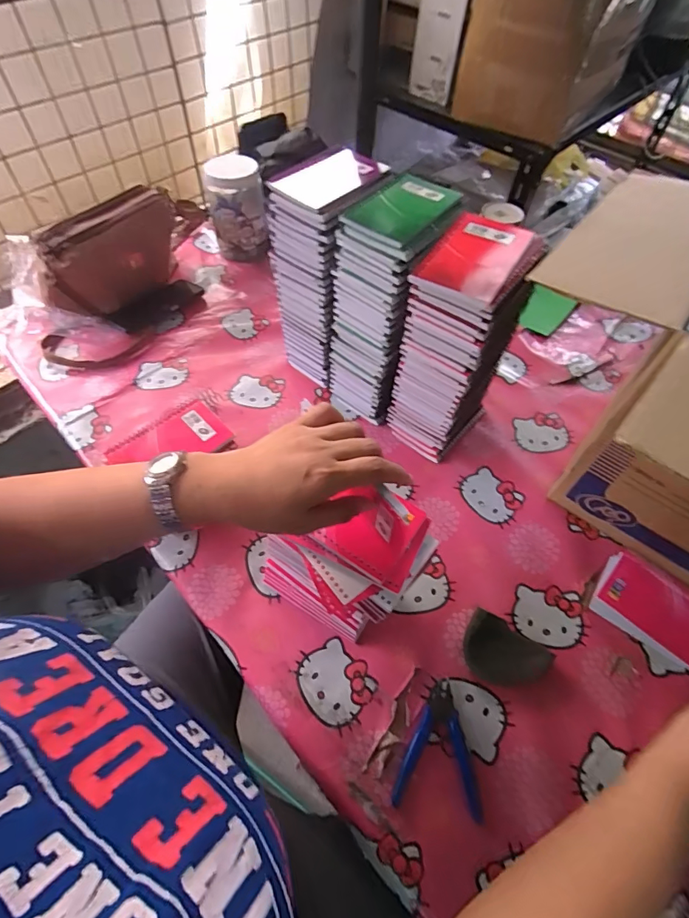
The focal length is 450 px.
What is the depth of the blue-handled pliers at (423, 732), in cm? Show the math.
Edges: (439, 681), (481, 822)
Real span across the line of sight: about 15.2 cm
Span in pixels = sqrt((481 - 439)^2 + (822 - 681)^2) = 147 px
Depth = focal length * real span / span in pixels = 450 * 15.2 / 147 = 46.5 cm
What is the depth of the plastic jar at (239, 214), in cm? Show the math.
Edges: (227, 153), (245, 262)
Real span across the line of sight: about 21.2 cm
Span in pixels = sqrt((245 - 227)^2 + (262 - 153)^2) = 110 px
Depth = focal length * real span / span in pixels = 450 * 21.2 / 110 = 86.7 cm
